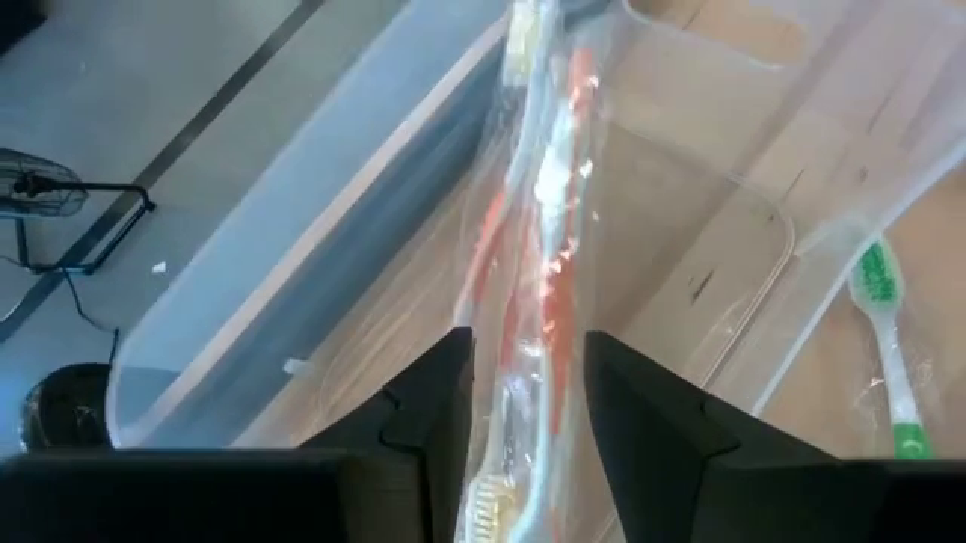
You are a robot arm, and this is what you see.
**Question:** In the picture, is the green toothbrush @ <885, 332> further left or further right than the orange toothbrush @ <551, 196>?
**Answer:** Right

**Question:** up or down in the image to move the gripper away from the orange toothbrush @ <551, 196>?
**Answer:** Down

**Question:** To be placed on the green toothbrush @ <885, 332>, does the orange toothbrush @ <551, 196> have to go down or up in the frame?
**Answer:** Down

